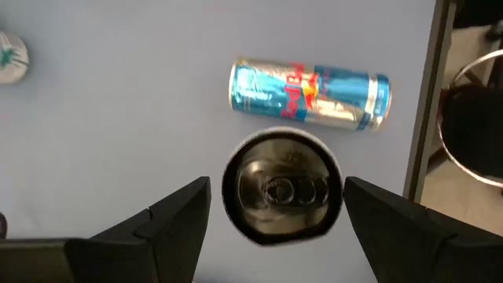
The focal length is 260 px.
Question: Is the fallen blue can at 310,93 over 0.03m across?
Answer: Yes.

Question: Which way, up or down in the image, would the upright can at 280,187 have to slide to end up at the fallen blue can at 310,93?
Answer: Up.

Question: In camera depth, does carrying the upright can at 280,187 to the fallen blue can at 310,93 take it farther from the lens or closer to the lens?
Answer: Farther.

